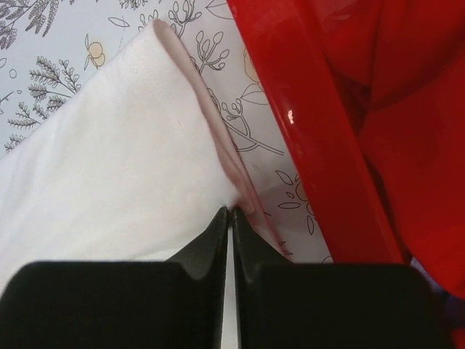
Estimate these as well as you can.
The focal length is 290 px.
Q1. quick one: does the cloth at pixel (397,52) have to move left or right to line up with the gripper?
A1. left

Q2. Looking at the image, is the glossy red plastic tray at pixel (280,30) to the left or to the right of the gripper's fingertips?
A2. right

